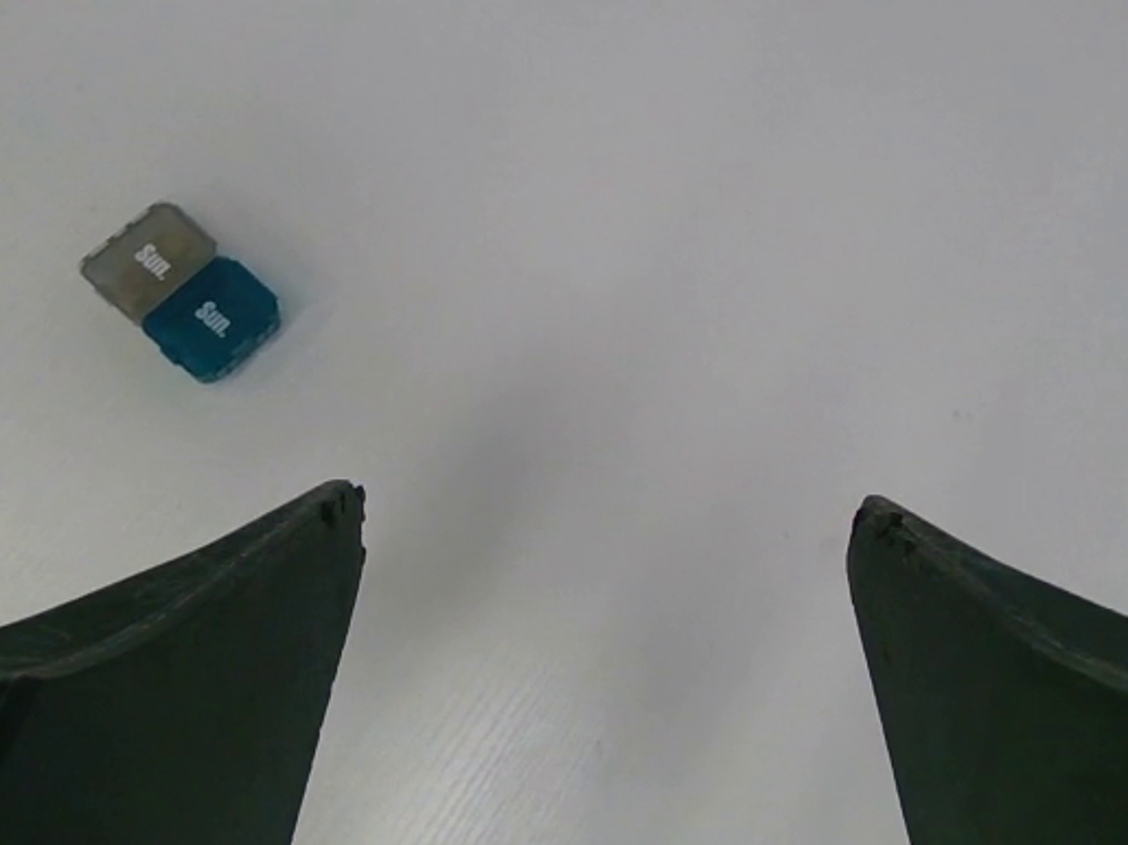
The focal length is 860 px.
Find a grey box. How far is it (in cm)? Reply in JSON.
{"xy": [163, 248], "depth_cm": 29.5}
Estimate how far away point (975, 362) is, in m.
0.403
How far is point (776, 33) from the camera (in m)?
0.408
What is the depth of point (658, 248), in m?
0.370
